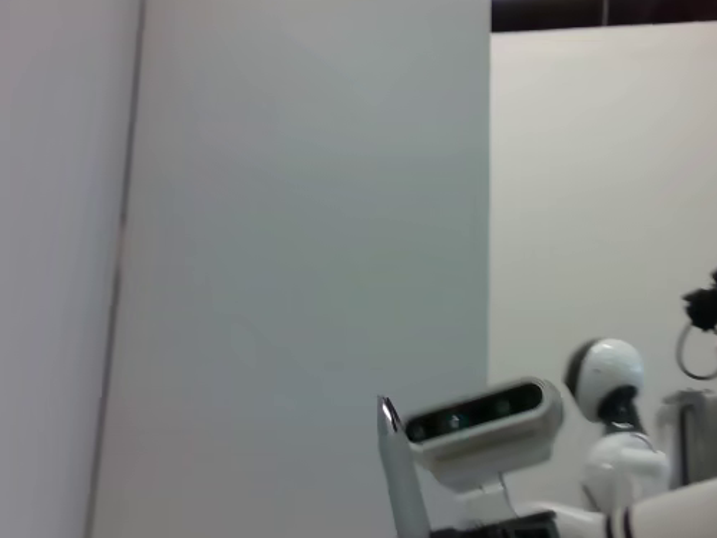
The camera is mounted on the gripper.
<question>Looking at this photo, would you say the point at (582, 270) is nearer to the camera than the point at (347, 178)? Answer yes or no.</question>
<answer>No</answer>
<question>From where this photo was taken, how far away is the point at (515, 154)?</question>
<answer>About 2.82 metres from the camera.</answer>
<question>Determine whether the point at (653, 3) is positioned farther from the camera than the point at (539, 40). Answer yes or no.</question>
<answer>Yes</answer>
<question>Between the point at (571, 192) and the point at (144, 147), which is nearer the lens?</question>
<answer>The point at (144, 147) is closest.</answer>
<question>Please compute the straight-line distance between the point at (347, 178) and the point at (582, 270).</question>
<answer>Close to 1.94 metres.</answer>
<question>If you measured straight from the point at (653, 3) to the point at (571, 192) with a ruler, what would you get?</question>
<answer>They're about 1.49 metres apart.</answer>
